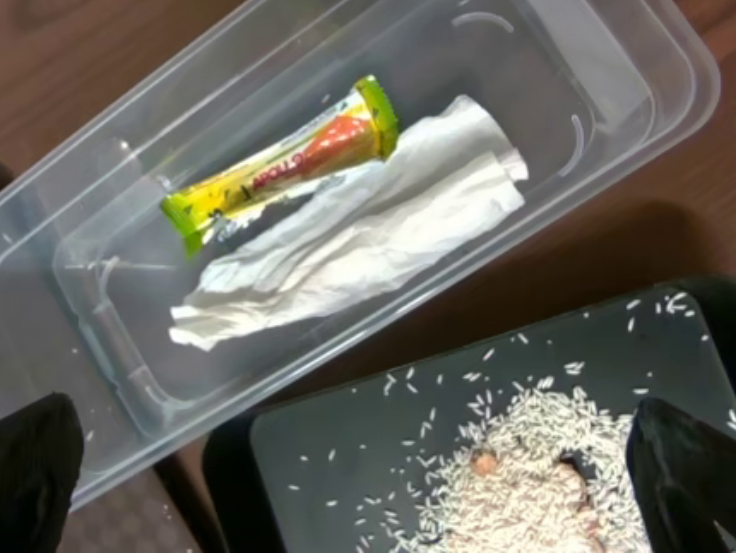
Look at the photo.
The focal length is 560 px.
**Is the black tray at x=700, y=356 beyond where the jaws end up after a 0.068 m advance along their pointing direction? Reply YES or NO.**
YES.

**Left of the end effector or right of it, where's the black tray?**
Right.

